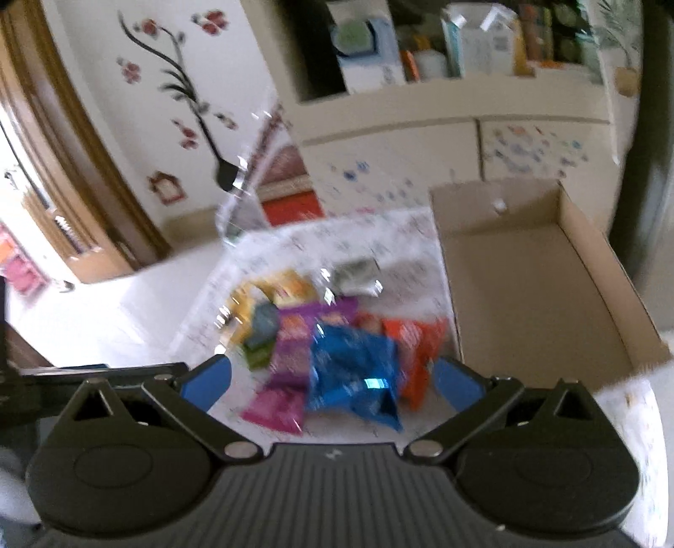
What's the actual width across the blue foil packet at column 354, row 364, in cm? 6.6 cm
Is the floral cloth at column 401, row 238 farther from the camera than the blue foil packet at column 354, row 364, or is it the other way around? the floral cloth
